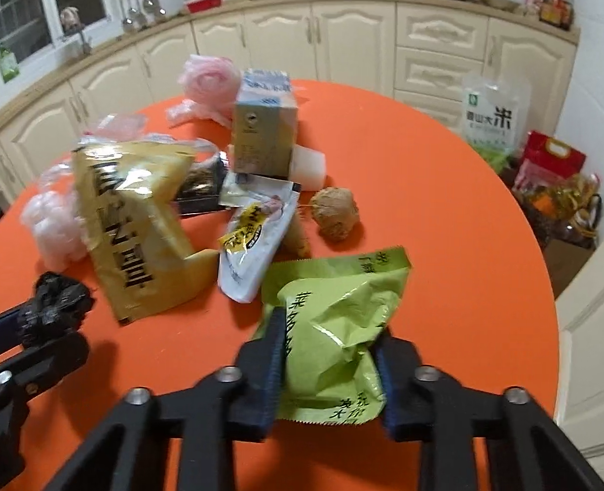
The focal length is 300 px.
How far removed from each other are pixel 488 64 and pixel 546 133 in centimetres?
42.8

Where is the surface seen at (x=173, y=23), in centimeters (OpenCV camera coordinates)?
(-75.5, -123.9, 126.4)

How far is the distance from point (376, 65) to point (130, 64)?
4.020ft

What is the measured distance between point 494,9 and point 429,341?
1.380 meters

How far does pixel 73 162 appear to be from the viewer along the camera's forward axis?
0.127m

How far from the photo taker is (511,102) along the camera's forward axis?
942 mm

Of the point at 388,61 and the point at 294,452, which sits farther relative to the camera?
the point at 388,61

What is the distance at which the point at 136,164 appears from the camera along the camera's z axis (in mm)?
138

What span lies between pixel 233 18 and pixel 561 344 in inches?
76.12

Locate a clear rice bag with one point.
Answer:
(496, 120)

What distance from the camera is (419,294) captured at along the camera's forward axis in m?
0.132

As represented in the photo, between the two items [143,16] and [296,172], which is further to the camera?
[143,16]

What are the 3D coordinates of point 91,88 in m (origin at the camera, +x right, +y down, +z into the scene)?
(-0.990, -0.709, 1.009)

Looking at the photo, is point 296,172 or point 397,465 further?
point 296,172

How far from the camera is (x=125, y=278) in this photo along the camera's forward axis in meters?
0.137

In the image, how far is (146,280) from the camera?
138mm

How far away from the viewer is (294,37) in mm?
1259

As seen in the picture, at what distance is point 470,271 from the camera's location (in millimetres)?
136
